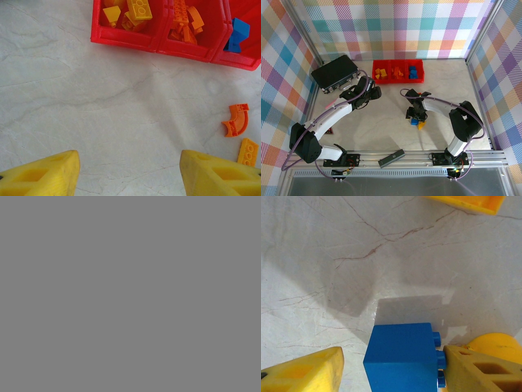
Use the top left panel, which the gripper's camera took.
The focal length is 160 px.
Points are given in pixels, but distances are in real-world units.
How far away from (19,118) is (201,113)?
32.5 centimetres

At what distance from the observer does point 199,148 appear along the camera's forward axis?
305 millimetres

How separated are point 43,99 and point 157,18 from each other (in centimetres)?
23.4

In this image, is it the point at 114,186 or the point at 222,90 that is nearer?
the point at 114,186

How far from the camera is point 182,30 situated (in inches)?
12.42

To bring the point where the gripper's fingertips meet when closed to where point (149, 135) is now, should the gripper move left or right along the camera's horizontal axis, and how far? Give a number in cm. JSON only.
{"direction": "right", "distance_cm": 3.8}

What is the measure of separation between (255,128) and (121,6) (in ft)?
1.264

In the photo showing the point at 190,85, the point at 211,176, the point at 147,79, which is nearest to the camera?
the point at 211,176

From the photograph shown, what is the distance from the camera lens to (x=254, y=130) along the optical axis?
35.2cm

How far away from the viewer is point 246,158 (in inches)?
12.45

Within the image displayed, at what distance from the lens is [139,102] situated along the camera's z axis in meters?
0.296

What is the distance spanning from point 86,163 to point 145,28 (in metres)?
0.267

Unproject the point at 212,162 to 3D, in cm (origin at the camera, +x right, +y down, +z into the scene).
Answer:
(3.8, 2.9, 7.2)

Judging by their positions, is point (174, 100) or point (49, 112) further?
point (174, 100)

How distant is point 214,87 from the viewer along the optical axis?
351 mm

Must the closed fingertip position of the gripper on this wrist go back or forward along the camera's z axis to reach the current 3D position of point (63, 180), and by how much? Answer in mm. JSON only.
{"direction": "back", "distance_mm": 21}

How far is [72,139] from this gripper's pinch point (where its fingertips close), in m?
0.183

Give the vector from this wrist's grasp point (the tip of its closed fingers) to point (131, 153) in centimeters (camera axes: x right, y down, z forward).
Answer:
(0.6, 5.8, 17.6)

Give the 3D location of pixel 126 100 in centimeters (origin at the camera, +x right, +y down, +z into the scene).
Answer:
(-0.4, 0.3, 29.0)

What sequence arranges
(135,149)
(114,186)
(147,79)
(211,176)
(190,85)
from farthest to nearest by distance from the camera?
1. (190,85)
2. (147,79)
3. (135,149)
4. (114,186)
5. (211,176)

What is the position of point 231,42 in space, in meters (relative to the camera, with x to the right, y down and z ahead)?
(0.212, -0.115, 0.325)

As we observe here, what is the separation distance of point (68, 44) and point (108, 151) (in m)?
0.202

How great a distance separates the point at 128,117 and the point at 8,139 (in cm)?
18.2

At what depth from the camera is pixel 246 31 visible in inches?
12.73

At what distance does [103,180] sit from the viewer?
24.8 centimetres

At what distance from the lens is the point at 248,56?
34.0 cm
